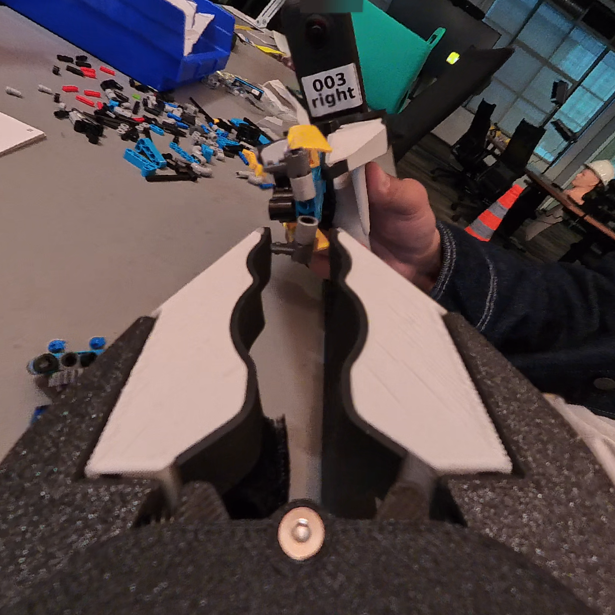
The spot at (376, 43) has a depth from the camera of 124 centimeters.
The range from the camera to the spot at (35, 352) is 19 centimeters.
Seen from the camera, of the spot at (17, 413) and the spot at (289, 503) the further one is the spot at (289, 503).
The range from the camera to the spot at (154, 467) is 7 centimeters.
